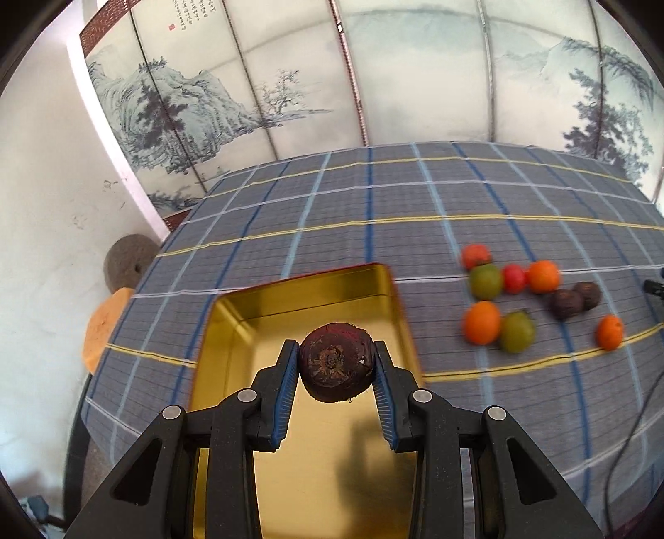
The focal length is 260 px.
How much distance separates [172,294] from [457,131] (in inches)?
39.55

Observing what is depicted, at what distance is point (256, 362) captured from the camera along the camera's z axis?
240 millimetres

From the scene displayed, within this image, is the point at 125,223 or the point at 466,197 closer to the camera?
the point at 466,197

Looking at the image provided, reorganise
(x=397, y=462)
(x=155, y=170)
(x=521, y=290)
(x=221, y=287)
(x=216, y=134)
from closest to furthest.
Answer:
1. (x=397, y=462)
2. (x=521, y=290)
3. (x=221, y=287)
4. (x=216, y=134)
5. (x=155, y=170)

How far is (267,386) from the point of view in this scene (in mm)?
78

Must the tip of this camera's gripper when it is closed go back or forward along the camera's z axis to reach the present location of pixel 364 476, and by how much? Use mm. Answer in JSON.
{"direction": "forward", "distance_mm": 20}

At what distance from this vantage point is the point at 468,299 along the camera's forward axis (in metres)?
0.23

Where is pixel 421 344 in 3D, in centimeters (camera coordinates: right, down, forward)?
(8.0, 5.8, 21.5)

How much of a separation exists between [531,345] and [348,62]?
918 mm

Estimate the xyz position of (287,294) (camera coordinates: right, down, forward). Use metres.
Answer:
(-0.045, 0.014, 0.249)

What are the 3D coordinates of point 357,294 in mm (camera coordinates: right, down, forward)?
(25, 14, 256)

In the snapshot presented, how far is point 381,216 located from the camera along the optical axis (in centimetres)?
35.4

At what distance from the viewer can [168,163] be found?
3.759 feet

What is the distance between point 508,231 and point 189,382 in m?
0.44

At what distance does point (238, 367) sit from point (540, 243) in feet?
1.31

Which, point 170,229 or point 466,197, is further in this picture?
point 170,229

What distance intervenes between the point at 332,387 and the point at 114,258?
1.66 meters

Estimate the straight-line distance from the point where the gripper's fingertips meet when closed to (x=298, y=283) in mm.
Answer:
117

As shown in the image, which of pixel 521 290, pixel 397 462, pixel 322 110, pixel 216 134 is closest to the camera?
pixel 397 462

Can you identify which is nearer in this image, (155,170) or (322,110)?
(322,110)

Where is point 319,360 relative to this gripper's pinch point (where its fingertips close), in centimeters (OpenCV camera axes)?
(-0.5, -0.3, -3.4)

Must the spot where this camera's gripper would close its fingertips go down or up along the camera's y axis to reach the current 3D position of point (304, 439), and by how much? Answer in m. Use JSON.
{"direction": "down", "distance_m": 0.096}

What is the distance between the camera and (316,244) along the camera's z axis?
0.34 metres

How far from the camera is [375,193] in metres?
0.40

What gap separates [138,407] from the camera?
0.724 feet

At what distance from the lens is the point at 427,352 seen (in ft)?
0.69

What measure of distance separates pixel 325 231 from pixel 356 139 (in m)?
0.70
